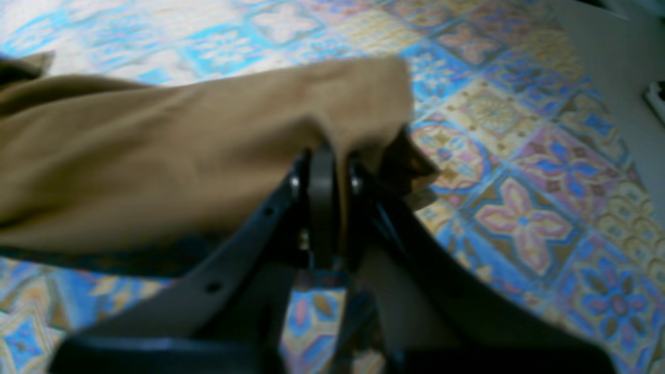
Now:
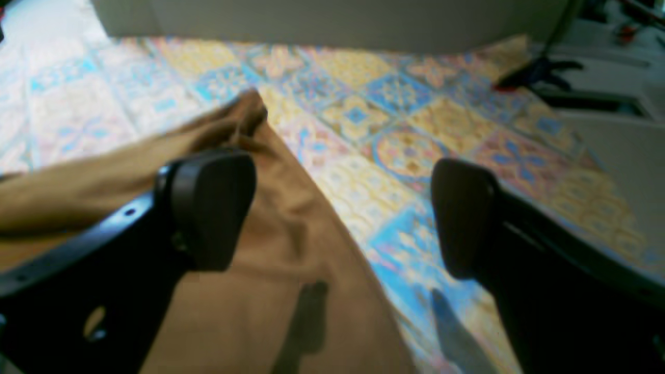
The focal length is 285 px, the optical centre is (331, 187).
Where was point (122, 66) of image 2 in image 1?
out of view
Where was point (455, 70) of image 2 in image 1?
out of view
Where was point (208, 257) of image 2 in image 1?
on the gripper
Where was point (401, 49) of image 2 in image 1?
out of view
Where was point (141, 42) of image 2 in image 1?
out of view
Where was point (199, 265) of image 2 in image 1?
on the gripper
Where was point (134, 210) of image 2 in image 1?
on the gripper
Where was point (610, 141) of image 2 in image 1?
[573, 22]
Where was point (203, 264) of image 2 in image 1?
on the gripper
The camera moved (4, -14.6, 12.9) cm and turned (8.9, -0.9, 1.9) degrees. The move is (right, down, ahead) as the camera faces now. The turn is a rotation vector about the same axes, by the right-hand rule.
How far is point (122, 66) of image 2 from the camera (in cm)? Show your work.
Match in image 1: out of view, so can't triangulate
Depth by eye: about 40.1 cm
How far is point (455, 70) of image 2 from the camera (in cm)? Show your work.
Match in image 1: out of view, so can't triangulate
Depth by eye: about 44.0 cm
